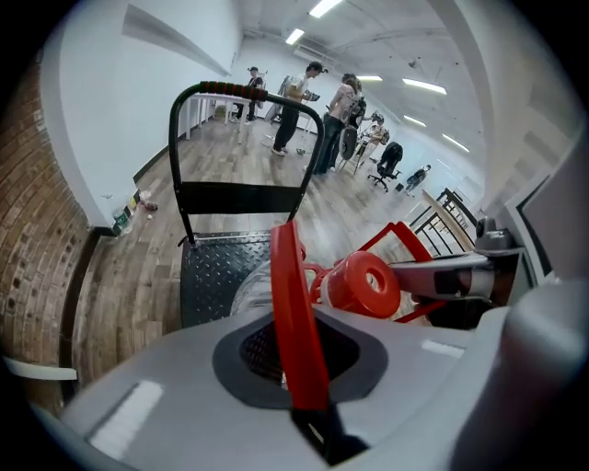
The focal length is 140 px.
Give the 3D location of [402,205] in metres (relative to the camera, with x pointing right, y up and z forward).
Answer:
(2.825, 0.764, 2.964)

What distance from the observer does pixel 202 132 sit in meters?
1.991

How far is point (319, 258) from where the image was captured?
1036 mm

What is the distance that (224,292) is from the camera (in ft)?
1.729

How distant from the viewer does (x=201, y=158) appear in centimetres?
140.4

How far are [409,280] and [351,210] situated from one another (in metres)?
1.781

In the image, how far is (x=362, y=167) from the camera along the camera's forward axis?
12.843ft

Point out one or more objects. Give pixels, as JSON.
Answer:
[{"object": "cap", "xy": [365, 284]}]

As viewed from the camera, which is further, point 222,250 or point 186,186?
point 222,250

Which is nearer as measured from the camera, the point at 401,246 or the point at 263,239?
the point at 263,239

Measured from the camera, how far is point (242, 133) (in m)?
2.224

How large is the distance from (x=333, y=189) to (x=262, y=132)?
98.54 inches

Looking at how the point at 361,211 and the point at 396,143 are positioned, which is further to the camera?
the point at 396,143

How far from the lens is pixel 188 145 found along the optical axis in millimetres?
1531

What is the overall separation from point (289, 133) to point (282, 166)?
29.82 inches

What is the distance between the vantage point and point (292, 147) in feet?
8.867

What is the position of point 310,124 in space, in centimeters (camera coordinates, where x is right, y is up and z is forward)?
(60.1, 365.7, 383.3)

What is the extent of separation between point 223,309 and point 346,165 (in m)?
3.903
